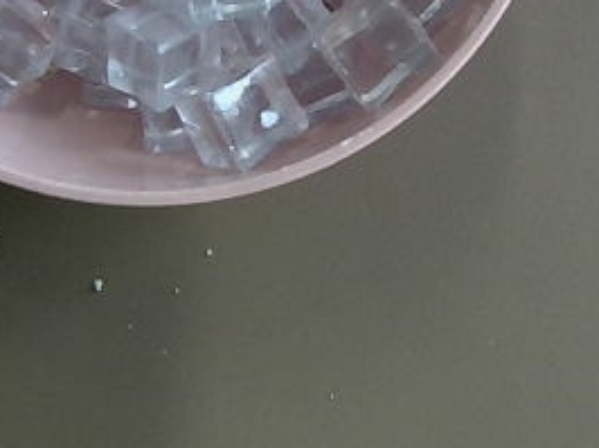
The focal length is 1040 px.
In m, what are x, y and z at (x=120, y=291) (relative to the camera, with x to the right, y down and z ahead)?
(-0.059, 0.022, 0.353)

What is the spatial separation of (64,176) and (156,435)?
12.6 centimetres

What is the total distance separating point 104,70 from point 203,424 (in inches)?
4.94

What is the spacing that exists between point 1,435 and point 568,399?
0.189 metres

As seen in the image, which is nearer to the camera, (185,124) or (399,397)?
(185,124)

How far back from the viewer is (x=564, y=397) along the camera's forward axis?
13.63 inches

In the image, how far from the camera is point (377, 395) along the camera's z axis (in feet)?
1.147

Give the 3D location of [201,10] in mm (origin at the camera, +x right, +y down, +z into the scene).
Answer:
(-24, -53, 260)

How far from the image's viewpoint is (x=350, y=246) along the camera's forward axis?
1.140 ft

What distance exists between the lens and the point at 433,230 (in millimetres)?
346

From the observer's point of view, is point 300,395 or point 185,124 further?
point 300,395

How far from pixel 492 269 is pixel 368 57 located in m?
0.108

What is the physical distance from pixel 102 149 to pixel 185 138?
0.90 inches

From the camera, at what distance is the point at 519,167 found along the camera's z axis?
343 millimetres

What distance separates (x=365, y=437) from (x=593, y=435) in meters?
0.077

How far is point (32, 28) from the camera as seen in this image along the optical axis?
0.290m

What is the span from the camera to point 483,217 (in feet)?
1.130

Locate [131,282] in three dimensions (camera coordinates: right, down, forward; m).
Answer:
(-0.055, 0.019, 0.352)

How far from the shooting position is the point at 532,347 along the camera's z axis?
34.6cm

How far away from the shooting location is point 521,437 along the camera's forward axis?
0.348m

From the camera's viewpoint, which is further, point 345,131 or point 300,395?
point 300,395
